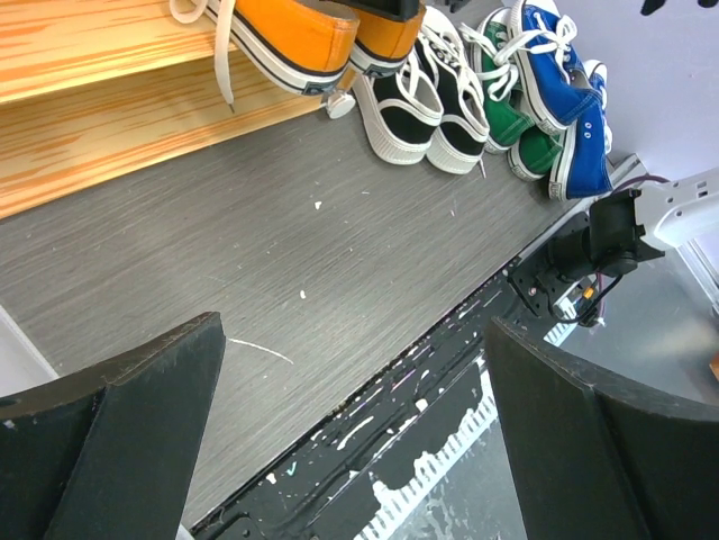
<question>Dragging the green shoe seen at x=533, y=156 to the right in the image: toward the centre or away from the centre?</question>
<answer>away from the centre</answer>
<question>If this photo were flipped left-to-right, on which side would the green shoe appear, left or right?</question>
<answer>left</answer>
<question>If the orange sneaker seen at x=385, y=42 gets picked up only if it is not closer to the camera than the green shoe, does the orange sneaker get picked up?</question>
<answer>no</answer>
